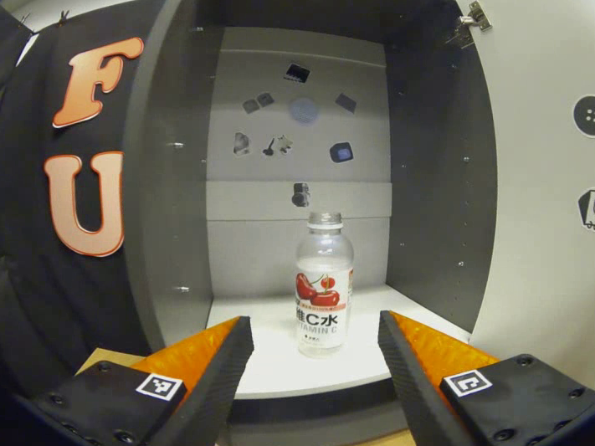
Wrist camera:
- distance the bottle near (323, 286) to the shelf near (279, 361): 12.9 cm.
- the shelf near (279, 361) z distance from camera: 28.8 cm.
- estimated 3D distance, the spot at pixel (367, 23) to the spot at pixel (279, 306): 64.0 cm.
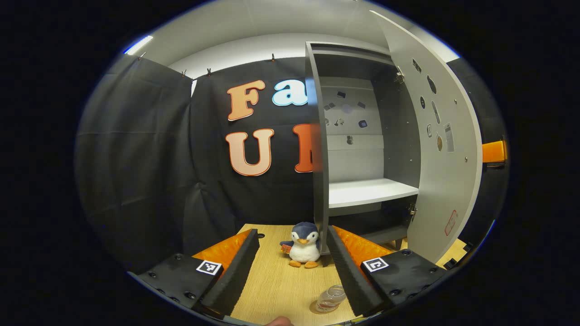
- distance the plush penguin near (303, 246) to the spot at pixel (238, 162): 67.7 cm.
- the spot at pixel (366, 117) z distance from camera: 64.3 cm.
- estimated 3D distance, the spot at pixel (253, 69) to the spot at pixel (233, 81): 18.6 cm.
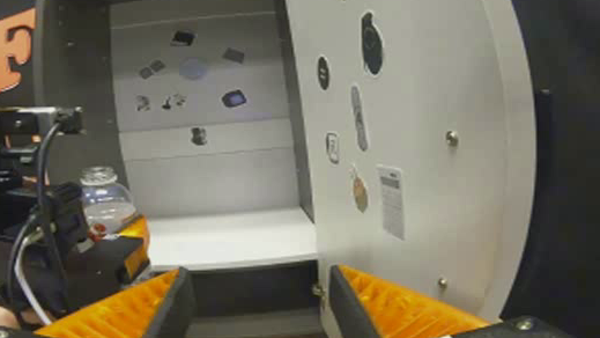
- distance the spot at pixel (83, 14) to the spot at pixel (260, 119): 49.7 cm.
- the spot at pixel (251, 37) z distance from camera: 78.7 cm.
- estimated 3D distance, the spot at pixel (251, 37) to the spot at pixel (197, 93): 20.3 cm.
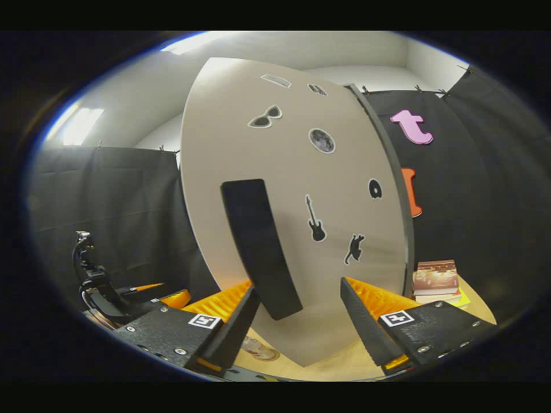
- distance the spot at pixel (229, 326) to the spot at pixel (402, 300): 11.0 cm.
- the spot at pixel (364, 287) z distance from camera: 10.9 cm.
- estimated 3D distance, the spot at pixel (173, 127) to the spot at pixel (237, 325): 173.5 cm.
